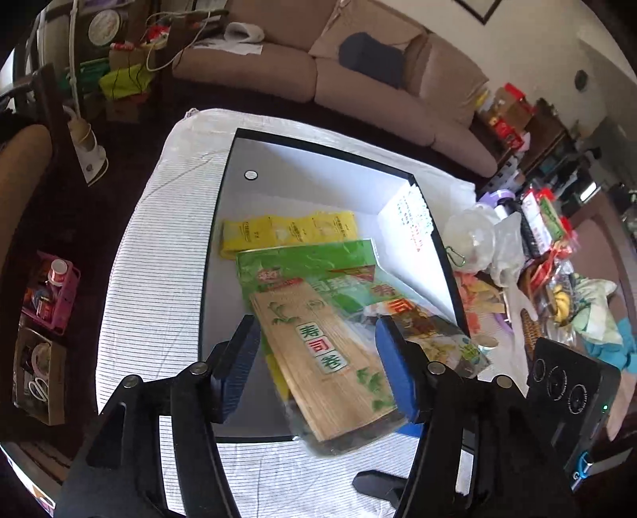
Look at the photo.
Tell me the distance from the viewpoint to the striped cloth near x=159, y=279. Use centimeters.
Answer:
25.1 cm
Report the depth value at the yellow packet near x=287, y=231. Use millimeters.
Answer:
334 mm
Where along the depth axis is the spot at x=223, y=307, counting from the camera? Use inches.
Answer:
10.2 in
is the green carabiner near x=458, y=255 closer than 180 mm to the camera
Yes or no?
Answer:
no
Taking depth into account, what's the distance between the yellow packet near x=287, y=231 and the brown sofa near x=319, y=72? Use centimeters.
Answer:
91.3 cm
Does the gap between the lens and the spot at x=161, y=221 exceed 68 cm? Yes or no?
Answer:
no
